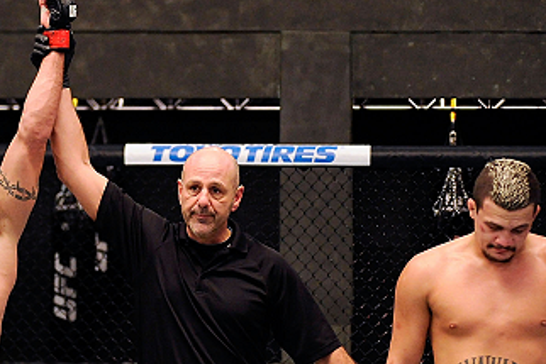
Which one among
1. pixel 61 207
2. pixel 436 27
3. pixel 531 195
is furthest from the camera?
pixel 61 207

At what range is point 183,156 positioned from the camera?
5034 millimetres

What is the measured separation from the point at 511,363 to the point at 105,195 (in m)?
1.38

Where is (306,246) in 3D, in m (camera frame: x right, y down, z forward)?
(0.22, 0.43, 7.06)

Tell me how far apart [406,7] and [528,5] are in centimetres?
82

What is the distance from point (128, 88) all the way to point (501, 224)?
14.6 ft

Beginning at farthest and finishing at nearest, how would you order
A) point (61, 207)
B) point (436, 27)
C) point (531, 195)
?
point (61, 207), point (436, 27), point (531, 195)

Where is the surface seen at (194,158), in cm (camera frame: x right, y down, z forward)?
(-24, -7, 319)

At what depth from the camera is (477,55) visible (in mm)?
7131

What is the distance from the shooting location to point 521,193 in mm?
3204

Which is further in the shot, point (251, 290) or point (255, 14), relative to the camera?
point (255, 14)

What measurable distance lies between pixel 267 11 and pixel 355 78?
0.75 meters

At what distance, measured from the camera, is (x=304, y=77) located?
7.15 m

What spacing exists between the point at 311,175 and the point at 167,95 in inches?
44.1

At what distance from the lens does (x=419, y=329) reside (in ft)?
11.4

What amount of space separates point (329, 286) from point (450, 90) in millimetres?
1557

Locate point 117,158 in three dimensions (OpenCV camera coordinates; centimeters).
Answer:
(-77, -12, 532)

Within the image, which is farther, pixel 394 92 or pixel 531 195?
pixel 394 92

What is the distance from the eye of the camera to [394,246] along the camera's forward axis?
9.72 meters

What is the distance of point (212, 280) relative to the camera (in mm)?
3263

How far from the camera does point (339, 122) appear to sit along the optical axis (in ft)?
23.6

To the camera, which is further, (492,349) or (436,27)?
(436,27)

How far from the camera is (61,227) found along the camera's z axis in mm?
9035
